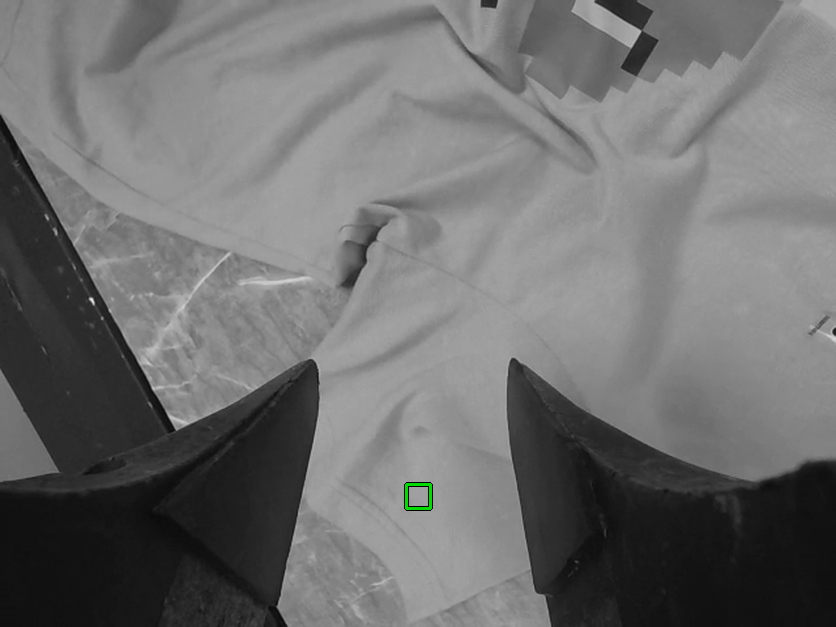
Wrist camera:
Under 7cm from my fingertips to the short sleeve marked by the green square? no
